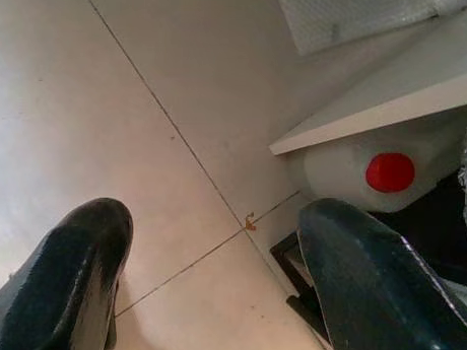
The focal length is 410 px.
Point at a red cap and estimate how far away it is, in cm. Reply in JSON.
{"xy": [390, 171], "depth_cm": 47.5}
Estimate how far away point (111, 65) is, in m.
0.66
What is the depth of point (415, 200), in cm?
48.9
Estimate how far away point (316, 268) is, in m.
0.10
